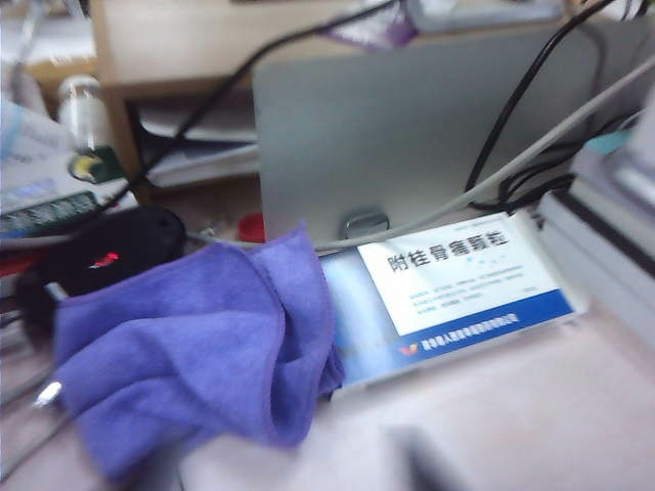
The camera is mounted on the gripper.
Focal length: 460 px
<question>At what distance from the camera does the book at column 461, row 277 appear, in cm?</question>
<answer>33.8</answer>
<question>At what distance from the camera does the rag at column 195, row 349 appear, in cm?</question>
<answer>26.7</answer>
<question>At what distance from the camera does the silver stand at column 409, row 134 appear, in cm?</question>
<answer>35.8</answer>
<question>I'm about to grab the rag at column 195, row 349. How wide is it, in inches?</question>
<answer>6.0</answer>
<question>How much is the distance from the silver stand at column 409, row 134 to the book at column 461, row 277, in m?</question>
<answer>0.116</answer>
